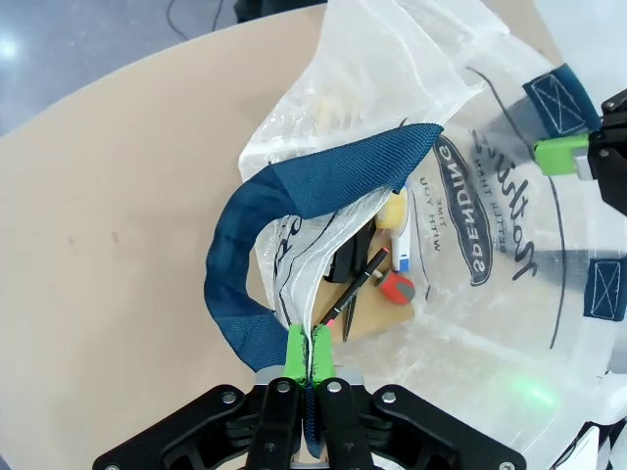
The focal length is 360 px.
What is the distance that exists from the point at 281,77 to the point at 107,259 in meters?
0.290

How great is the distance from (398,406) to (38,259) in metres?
0.418

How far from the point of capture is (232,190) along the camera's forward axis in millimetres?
382

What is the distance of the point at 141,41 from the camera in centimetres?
110.6

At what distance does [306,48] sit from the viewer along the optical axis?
1.297 ft

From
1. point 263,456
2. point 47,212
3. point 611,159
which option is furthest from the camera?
point 47,212

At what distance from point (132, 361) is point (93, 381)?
6.3cm

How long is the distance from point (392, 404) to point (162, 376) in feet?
1.147

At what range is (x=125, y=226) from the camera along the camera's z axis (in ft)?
1.164

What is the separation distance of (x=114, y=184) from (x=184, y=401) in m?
0.264

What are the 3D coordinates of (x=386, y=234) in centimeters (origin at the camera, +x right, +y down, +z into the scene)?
(8.4, -0.6, 40.3)

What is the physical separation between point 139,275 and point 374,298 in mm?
270

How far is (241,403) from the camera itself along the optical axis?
3.96 inches

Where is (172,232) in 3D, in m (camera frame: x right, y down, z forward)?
(-0.153, -0.008, 0.367)

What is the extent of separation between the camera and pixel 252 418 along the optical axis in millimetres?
101

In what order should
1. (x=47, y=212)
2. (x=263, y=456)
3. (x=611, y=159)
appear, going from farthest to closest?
(x=47, y=212) → (x=611, y=159) → (x=263, y=456)

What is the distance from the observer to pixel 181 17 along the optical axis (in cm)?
113.8

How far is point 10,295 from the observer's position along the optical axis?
1.041ft

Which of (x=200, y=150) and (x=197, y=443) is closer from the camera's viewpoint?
(x=197, y=443)

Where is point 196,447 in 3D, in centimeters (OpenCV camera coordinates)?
(-3.4, 6.0, 8.7)

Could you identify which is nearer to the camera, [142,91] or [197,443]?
[197,443]

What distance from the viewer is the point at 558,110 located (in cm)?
17.5

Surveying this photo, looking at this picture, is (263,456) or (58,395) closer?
(263,456)
